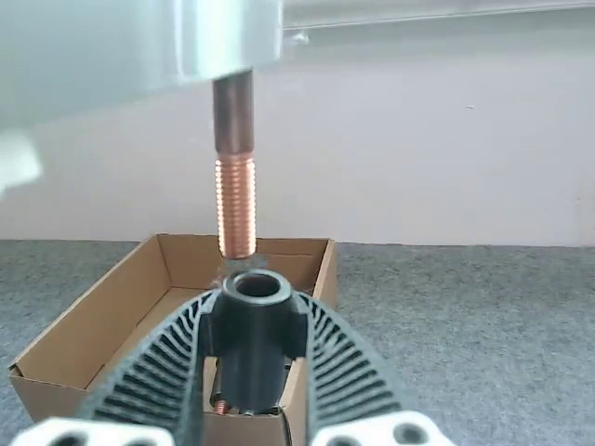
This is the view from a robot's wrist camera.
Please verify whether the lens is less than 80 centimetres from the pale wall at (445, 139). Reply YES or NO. YES
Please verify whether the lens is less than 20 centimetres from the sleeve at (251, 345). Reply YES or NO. YES
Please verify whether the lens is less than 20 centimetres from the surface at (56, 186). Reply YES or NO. NO
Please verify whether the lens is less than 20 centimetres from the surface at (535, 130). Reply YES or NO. NO
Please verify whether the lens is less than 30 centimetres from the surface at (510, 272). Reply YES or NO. NO
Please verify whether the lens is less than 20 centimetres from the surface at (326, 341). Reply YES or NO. YES
